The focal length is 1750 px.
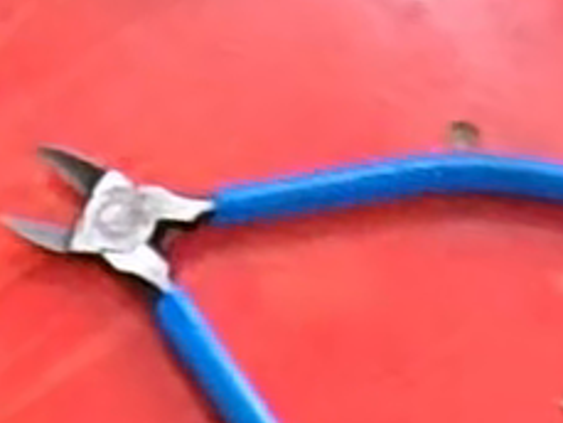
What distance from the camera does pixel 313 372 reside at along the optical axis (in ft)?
1.439

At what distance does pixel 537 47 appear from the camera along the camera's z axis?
48.1 centimetres

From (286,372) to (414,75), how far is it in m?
0.095

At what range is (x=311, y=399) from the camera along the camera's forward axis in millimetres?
435

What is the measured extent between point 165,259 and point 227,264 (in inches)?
0.61

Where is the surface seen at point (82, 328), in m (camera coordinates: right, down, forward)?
(-0.050, 0.030, 0.453)

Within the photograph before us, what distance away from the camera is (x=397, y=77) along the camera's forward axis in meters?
0.481

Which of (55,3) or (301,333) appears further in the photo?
(55,3)

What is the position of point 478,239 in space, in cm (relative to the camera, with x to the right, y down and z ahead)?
(5.2, 0.7, 46.0)

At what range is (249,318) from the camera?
0.444 m

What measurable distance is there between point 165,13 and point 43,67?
0.121ft

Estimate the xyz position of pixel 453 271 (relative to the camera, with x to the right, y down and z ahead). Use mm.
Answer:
(45, 16, 455)

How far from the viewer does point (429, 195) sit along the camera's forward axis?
463mm

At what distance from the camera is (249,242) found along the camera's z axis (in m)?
0.454

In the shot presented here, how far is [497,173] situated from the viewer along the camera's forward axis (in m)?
0.460

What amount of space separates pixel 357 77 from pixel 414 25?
0.073 ft

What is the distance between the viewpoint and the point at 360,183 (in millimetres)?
459

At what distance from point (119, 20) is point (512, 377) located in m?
0.148
